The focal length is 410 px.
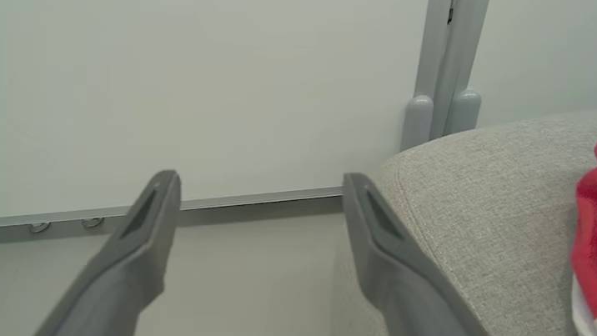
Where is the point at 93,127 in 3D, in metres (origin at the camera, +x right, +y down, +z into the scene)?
(-0.294, -0.057, 0.556)

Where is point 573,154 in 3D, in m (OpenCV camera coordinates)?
(0.182, -0.009, 0.293)

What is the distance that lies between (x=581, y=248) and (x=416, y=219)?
0.10m

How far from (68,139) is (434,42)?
0.53m

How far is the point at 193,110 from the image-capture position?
0.56 meters

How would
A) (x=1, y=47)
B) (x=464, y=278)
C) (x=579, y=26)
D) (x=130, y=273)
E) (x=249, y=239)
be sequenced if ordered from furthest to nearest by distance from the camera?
(x=249, y=239) → (x=579, y=26) → (x=1, y=47) → (x=464, y=278) → (x=130, y=273)

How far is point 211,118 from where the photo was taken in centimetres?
57.6

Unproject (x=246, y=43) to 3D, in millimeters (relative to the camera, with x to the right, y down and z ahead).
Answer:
(-67, -161, 519)

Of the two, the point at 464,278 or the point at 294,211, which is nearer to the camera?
the point at 464,278

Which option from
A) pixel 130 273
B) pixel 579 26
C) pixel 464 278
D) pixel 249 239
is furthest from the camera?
pixel 249 239

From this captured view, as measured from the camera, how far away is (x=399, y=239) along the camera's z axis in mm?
88

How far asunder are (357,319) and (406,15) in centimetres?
38.6

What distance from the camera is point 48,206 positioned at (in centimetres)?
62.6

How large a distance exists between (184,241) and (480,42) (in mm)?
541

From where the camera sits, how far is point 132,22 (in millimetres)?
479

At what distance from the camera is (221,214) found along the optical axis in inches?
29.15

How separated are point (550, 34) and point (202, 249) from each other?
595 mm

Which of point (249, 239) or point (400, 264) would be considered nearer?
point (400, 264)

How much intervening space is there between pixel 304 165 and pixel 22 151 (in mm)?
428

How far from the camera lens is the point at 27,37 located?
0.47 meters

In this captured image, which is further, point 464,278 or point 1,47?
point 1,47

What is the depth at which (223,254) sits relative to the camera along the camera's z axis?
0.67 meters

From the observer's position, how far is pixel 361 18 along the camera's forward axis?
1.717ft
